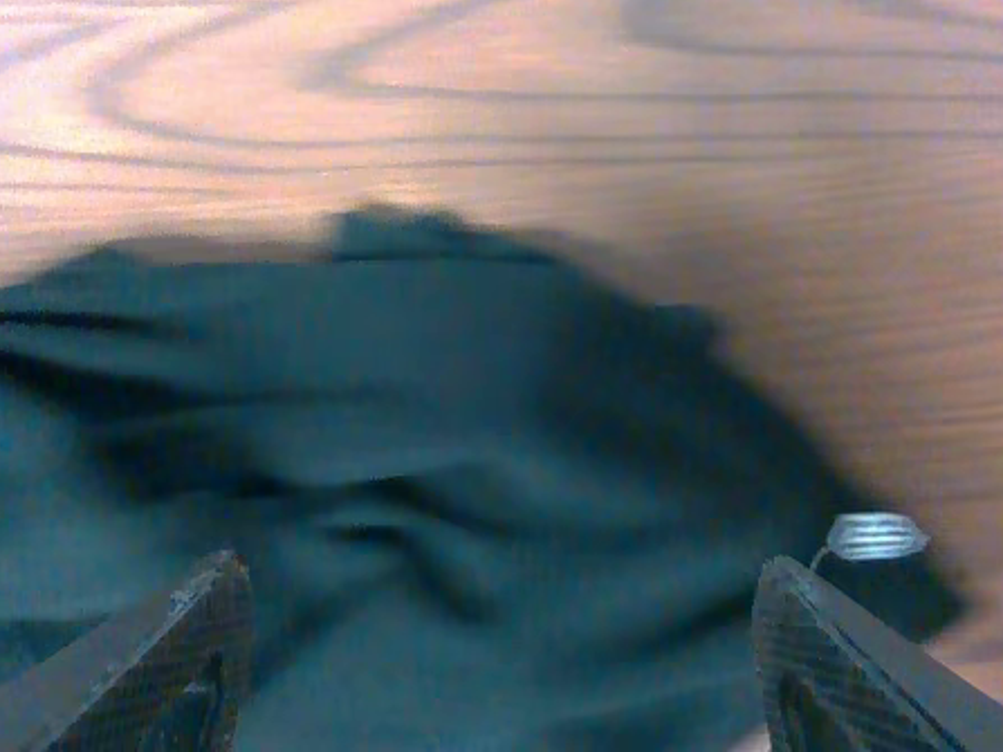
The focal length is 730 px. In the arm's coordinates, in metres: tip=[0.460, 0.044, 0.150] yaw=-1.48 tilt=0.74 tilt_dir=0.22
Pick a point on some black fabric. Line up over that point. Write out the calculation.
Black fabric: at (503, 490)
Going straight down, the gripper lands at: (563, 590)
Offset right in the image ≈ -0.021 m
Offset up in the image ≈ 0.034 m
Image right, in the arm's axes = (cos(yaw), sin(yaw)) = (cos(-1.48), sin(-1.48)) = (0.091, -0.996)
Image up, in the arm's axes = (-sin(yaw), cos(yaw)) = (0.996, 0.091)
Move = offset right * image right + offset up * image up = -0.021 * (0.091, -0.996) + 0.034 * (0.996, 0.091) = (0.032, 0.024) m
Target = tip + move = (0.460, 0.044) + (0.032, 0.024) = (0.492, 0.068) m
Length of the move = sqrt(0.032^2 + 0.024^2) = 0.040 m
Lined up already (within 0.02 m)? 0.040 >= 0.02, so no
